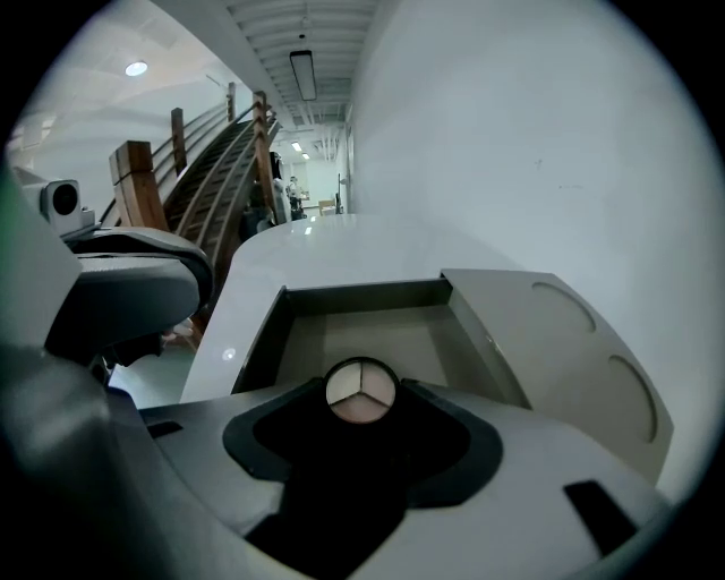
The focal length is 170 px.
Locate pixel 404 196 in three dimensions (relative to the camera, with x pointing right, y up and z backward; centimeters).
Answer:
(21.8, 50.3, -82.9)

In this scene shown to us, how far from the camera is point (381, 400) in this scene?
89 mm

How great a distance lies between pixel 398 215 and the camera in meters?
0.959

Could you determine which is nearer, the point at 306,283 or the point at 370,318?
the point at 370,318

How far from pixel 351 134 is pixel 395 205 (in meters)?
2.234

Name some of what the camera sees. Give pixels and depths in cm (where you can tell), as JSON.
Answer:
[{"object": "round three-shade powder compact", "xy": [360, 390], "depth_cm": 9.4}, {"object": "open grey rectangular box", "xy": [364, 297], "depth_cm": 17.4}, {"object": "flat grey lid", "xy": [565, 350]}]

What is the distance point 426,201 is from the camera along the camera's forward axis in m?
0.637

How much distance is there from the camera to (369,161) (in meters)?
1.381

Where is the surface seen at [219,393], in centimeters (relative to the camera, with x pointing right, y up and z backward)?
(-12.8, -9.1, -10.9)

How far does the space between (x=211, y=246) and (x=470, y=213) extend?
1776 millimetres

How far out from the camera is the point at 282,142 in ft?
9.907

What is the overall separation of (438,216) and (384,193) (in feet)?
2.373

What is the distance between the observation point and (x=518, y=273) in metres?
0.163

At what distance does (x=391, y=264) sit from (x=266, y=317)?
0.222 metres

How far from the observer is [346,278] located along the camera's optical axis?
258mm

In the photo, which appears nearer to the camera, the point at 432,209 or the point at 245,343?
the point at 245,343

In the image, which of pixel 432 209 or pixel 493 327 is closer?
pixel 493 327

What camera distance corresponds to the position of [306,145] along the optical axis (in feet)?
10.420
